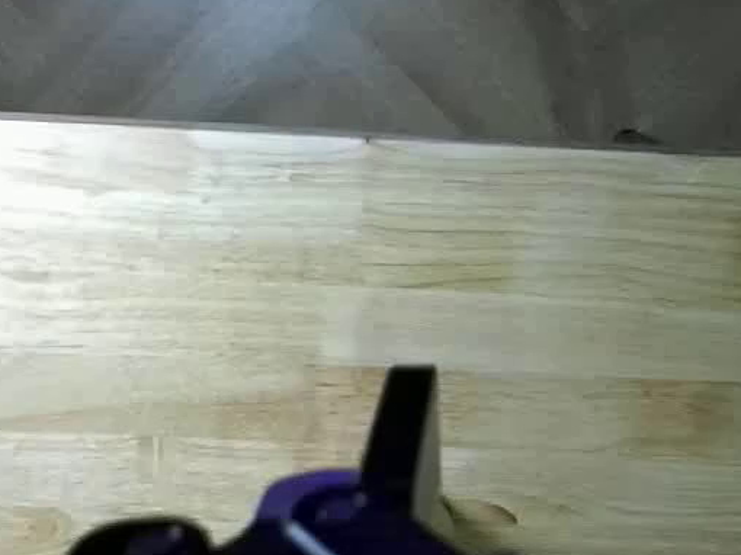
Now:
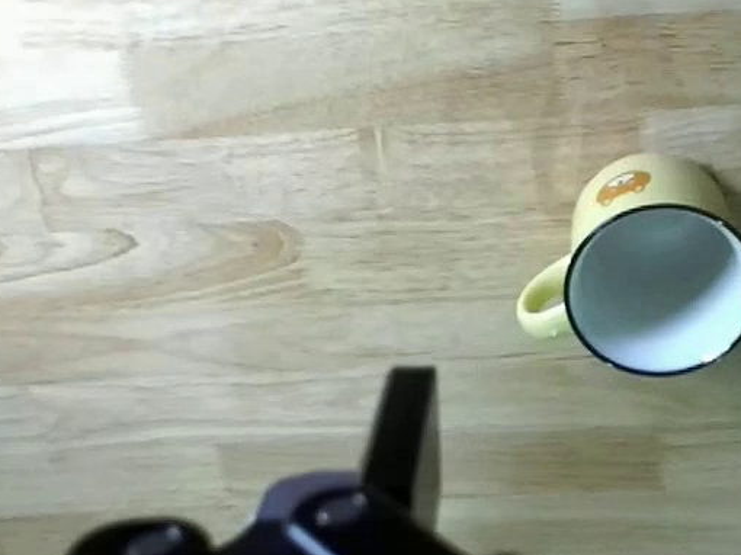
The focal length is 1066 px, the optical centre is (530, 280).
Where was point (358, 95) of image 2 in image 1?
[141, 407]
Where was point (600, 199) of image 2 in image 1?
hidden
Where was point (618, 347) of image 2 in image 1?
out of view
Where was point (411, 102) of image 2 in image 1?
[188, 418]
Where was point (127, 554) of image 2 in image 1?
on the gripper
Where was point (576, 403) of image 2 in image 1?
out of view
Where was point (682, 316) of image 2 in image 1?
out of view
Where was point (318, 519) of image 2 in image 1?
on the gripper
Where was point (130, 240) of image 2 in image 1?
out of view
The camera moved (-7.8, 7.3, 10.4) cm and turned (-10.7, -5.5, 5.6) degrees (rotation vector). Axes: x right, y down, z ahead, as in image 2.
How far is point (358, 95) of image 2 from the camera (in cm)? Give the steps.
In image 1: (141, 407)
Lens distortion: small
With the camera's turn undone = (141, 407) rotated by (10.7, 5.5, -5.6) degrees = (260, 238)
Shift in y = 238 − 95 = 143 px
Pixels from centre = 238 − 280 = -42 px
Depth = (focal length × move down − pixels from centre × move ahead) ÷ shift = (1066 × 7.3 − (-42) × 10.4) ÷ 143 = (7781.8 − (-436.8)) ÷ 143 = 8218.6 ÷ 143 = 57.5 cm
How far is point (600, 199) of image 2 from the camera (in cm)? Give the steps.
In image 1: hidden, so can't triangulate
Depth ≈ 53.8 cm
